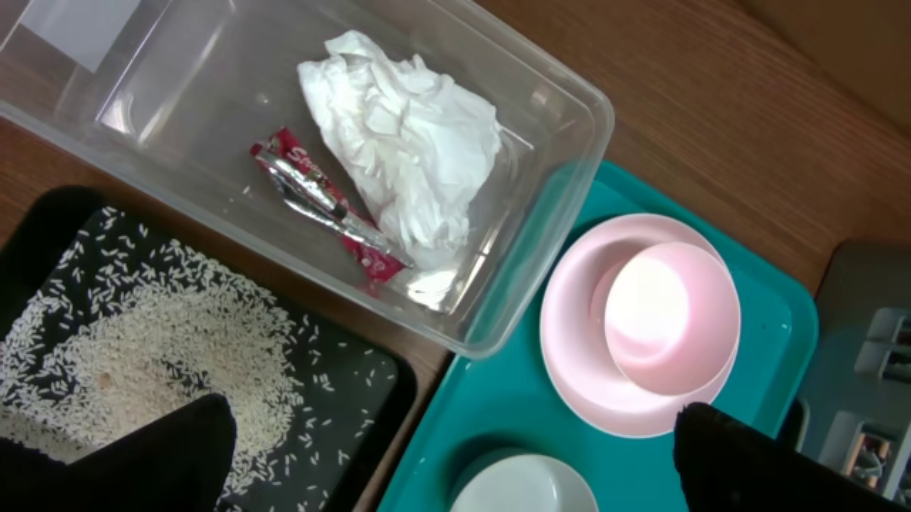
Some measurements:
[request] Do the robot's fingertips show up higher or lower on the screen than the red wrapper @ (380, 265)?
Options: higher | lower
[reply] lower
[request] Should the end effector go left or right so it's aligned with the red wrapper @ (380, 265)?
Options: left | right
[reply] left
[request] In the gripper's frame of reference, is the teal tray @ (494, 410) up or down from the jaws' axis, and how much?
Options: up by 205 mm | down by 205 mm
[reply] down by 205 mm
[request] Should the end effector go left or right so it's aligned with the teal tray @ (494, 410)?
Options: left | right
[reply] right
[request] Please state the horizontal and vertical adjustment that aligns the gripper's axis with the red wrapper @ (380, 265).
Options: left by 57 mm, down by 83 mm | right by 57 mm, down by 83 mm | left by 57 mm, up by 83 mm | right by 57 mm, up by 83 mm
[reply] left by 57 mm, down by 83 mm
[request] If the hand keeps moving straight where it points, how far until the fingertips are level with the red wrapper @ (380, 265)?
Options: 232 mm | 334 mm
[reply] 232 mm
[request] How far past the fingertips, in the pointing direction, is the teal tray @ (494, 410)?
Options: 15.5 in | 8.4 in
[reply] 8.4 in
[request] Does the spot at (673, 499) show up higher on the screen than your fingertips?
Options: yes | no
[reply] no
